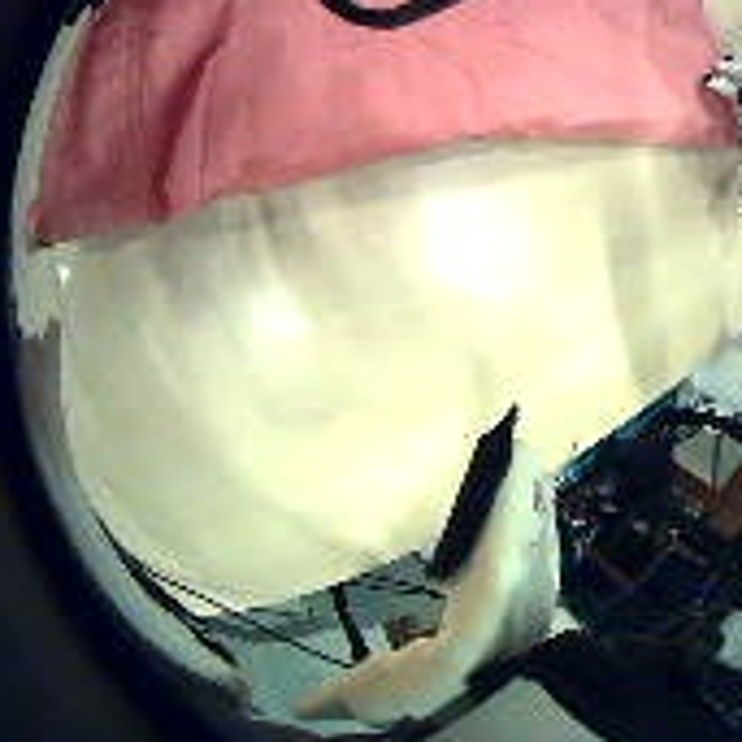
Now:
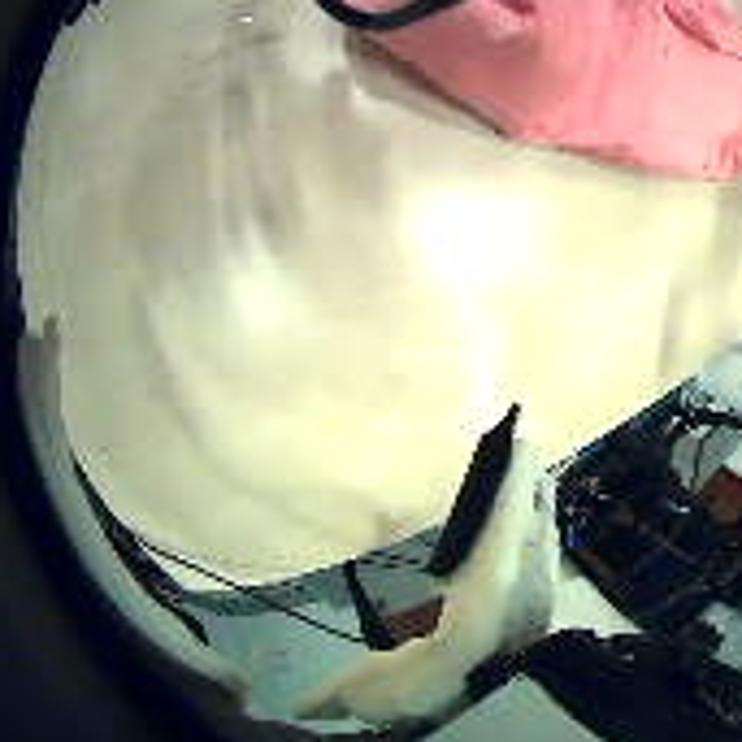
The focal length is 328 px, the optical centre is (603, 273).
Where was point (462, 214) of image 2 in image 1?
[370, 238]
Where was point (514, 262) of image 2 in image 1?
[437, 281]
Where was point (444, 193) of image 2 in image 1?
[349, 218]
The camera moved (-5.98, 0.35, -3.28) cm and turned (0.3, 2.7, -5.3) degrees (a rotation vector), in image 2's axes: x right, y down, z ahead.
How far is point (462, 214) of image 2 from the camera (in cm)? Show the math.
Same point in image 1: (370, 238)
Lens distortion: too large to triangulate
Depth by eye ≈ 20.7 cm
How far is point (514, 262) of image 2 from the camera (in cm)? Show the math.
Same point in image 1: (437, 281)
Lens distortion: too large to triangulate
Depth by eye ≈ 24.4 cm
